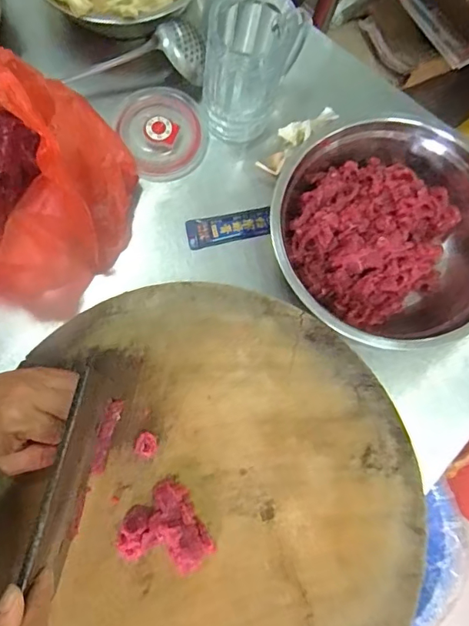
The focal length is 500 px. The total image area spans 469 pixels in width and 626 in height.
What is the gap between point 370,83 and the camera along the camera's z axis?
1.845 ft

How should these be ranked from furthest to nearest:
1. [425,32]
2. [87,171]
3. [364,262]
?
[425,32] > [364,262] > [87,171]

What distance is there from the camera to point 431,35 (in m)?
1.195

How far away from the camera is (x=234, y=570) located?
427 mm

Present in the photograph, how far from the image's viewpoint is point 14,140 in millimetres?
459

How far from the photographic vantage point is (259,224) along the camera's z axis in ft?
1.679

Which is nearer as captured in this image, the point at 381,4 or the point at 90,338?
the point at 90,338

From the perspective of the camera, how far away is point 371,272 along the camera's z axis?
47.7 centimetres

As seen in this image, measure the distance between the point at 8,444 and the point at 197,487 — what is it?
6.53 inches

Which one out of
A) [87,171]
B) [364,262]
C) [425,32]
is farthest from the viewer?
[425,32]

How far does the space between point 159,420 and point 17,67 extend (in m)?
0.325

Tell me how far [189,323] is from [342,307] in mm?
152

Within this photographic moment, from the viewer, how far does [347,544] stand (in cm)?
43.5

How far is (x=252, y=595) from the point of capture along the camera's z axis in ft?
1.387

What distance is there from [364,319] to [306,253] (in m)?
0.083

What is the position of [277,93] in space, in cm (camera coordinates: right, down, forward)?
(4.4, -24.0, 54.7)

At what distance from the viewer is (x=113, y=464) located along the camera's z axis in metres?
0.430

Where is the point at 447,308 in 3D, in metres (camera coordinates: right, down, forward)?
(0.193, -0.005, 0.488)

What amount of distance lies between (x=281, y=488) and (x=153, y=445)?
11.7cm

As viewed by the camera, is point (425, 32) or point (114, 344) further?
point (425, 32)

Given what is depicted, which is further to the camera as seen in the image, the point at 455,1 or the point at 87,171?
the point at 455,1

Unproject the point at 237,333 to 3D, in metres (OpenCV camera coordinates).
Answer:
(0.001, 0.018, 0.457)
